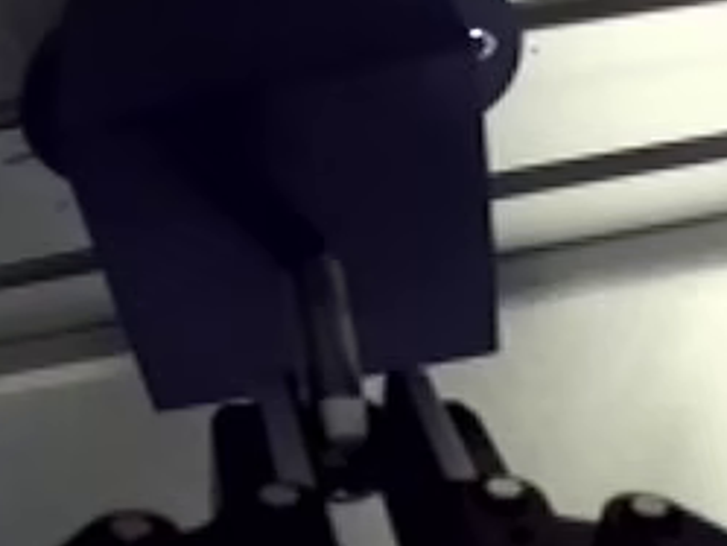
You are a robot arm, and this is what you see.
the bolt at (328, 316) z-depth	189 mm
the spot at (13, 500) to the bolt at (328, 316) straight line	203 mm
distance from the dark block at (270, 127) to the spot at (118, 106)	26 mm
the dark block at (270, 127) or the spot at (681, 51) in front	the dark block at (270, 127)
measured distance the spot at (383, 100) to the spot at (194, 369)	71 mm
